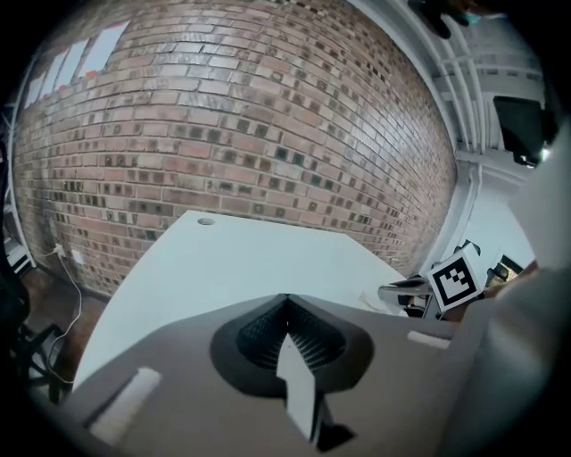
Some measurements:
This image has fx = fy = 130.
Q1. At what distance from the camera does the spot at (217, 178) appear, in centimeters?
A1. It's about 45.8 centimeters away.

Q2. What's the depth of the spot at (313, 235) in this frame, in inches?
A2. It's about 22.9 inches away.

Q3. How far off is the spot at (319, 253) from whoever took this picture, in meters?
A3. I'd estimate 0.436 meters.

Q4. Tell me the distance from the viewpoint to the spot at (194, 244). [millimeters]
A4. 287 millimeters, roughly.

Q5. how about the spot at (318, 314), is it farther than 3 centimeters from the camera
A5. Yes.

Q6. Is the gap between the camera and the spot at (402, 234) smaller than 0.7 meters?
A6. No.

